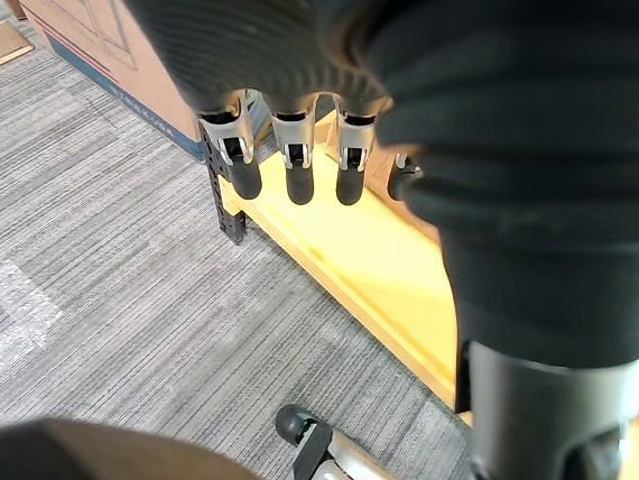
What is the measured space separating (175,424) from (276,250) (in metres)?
0.332

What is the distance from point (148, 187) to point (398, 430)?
65.8 centimetres

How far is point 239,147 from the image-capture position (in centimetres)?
14.2

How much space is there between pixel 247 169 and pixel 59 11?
0.771 meters

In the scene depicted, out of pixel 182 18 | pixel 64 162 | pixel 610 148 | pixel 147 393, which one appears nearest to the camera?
pixel 610 148

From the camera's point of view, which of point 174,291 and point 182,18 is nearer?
point 182,18

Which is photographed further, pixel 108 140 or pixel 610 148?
pixel 108 140

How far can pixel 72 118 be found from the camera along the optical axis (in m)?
0.742

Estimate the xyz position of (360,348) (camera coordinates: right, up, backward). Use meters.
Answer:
(0.075, -0.198, -0.604)

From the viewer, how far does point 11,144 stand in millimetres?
693

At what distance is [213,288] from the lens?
2.043 feet

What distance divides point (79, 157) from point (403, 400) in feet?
2.572

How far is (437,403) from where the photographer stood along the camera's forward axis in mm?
581

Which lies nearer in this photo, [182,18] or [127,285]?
[182,18]

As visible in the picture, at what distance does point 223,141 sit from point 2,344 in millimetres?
647

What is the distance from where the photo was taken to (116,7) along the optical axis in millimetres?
520

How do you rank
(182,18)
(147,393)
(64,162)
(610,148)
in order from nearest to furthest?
1. (610,148)
2. (182,18)
3. (147,393)
4. (64,162)

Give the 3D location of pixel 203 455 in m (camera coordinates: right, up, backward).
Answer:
(-0.028, -0.051, -0.079)

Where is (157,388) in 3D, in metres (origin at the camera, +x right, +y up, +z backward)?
(-0.260, -0.239, -0.542)

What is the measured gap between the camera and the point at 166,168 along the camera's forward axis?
720 mm

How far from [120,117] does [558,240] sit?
0.893 meters

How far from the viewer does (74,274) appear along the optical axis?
60.3 centimetres

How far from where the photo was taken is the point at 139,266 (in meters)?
0.625
